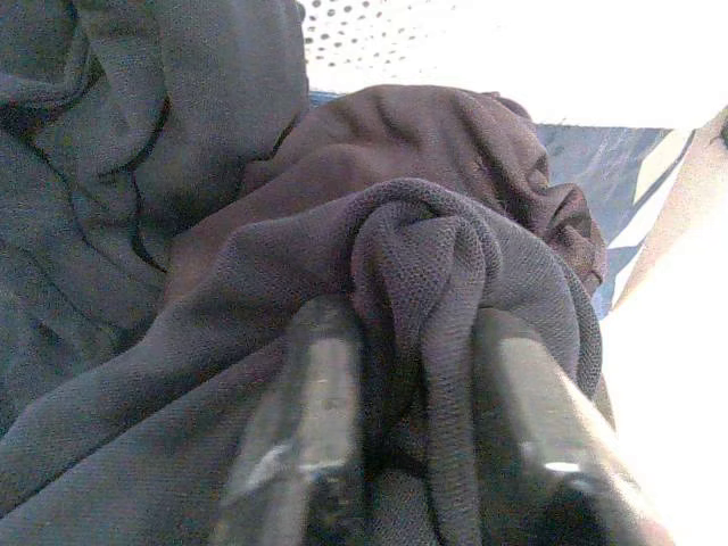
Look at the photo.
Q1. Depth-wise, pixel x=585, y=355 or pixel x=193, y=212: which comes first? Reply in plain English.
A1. Pixel x=585, y=355 is nearer the lens.

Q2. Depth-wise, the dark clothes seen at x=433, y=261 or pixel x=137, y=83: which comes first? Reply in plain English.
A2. The dark clothes seen at x=433, y=261 is nearer the lens.

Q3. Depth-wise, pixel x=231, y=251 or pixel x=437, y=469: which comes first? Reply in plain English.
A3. Pixel x=437, y=469 is nearer the lens.

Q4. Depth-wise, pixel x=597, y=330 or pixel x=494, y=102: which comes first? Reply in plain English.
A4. Pixel x=597, y=330 is nearer the lens.

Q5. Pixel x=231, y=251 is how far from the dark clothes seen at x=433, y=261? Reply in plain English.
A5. I get 1.9 in.

